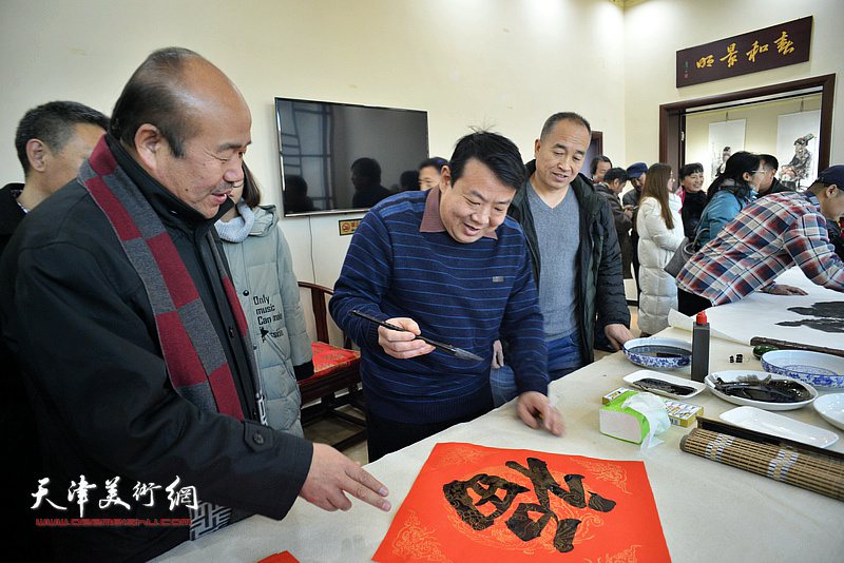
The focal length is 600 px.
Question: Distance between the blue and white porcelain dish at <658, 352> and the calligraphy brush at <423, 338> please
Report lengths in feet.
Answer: 2.7

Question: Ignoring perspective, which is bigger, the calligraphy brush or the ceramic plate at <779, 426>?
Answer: calligraphy brush

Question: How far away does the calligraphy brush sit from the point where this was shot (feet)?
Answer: 4.1

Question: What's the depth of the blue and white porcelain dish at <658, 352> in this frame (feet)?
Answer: 5.6

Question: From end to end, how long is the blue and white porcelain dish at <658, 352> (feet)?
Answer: 0.6

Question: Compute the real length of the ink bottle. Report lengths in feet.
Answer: 0.6

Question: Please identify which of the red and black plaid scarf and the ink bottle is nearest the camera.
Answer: red and black plaid scarf

